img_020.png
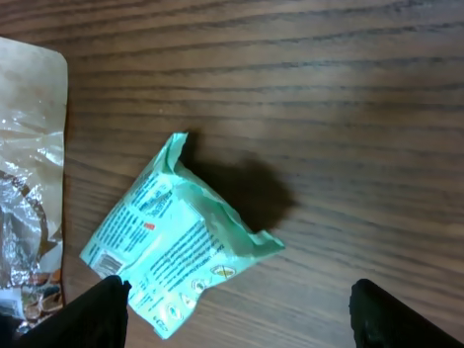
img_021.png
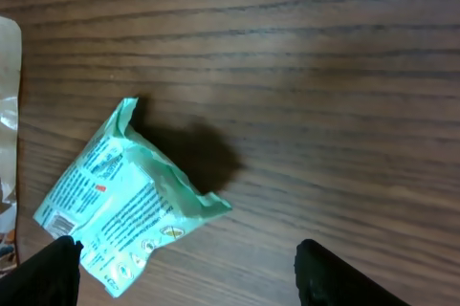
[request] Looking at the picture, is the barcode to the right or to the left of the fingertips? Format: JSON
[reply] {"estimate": "left"}
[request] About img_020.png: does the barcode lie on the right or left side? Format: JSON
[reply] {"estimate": "left"}
